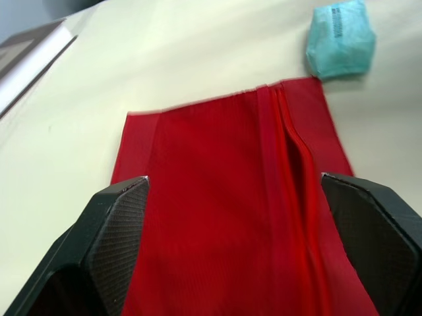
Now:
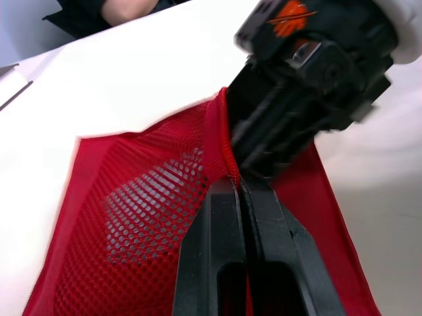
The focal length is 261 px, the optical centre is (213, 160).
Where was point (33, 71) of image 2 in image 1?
[76, 26]
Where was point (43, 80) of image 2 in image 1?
[87, 35]
